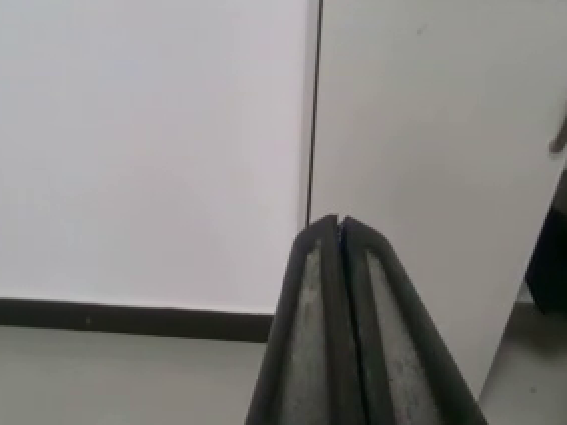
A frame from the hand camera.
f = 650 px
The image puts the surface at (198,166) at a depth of 100.4 centimeters.
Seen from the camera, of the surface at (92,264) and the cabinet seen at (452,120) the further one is the surface at (92,264).
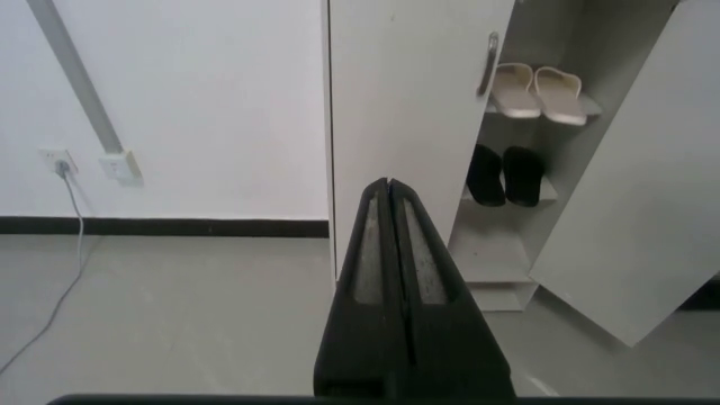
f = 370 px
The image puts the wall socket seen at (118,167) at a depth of 95.6 centimeters.
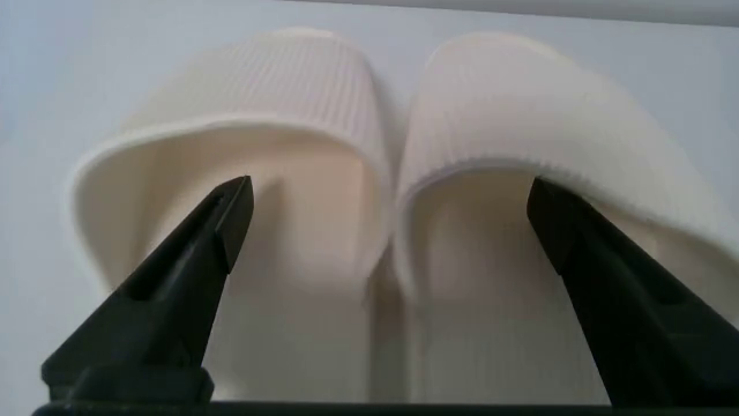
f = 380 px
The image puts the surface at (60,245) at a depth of 17.2 centimeters.
